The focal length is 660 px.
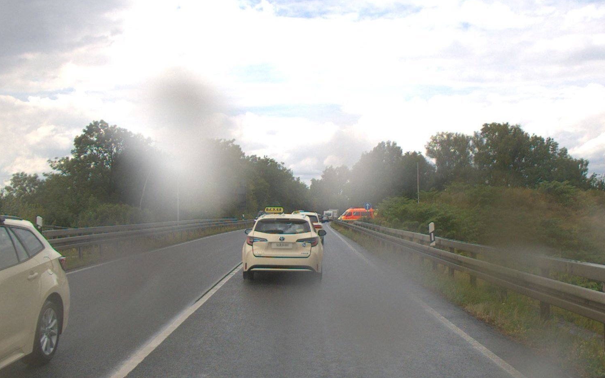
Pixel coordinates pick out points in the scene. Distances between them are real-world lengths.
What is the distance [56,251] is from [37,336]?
130 cm

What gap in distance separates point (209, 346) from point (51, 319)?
178cm

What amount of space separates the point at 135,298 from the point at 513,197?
2542 inches

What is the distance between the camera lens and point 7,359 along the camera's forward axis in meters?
5.60

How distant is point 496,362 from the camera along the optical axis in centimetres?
668

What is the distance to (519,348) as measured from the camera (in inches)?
294

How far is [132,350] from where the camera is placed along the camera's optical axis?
719cm

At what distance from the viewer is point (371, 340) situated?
774 centimetres

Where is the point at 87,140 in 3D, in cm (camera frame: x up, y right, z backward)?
(539, -2503, -7715)

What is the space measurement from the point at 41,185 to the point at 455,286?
69.2m

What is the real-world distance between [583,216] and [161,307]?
6667cm

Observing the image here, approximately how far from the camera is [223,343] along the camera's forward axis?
758 centimetres

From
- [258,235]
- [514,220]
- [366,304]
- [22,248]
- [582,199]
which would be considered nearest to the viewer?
[22,248]

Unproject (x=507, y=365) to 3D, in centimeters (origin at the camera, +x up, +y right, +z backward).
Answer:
(-170, 207, -657)

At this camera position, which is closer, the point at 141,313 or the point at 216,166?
the point at 141,313

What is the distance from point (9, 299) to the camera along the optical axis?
5.52 metres

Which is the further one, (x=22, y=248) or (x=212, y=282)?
(x=212, y=282)

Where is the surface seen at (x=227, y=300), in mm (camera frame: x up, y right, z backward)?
(-1790, -1267, -11004)

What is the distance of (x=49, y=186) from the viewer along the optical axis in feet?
250

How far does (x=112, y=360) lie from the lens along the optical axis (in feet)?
22.2

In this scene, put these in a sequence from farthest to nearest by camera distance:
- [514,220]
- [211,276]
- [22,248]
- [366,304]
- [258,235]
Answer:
[514,220] > [211,276] > [258,235] > [366,304] > [22,248]

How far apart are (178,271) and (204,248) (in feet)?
31.7

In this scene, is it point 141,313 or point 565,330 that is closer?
point 565,330
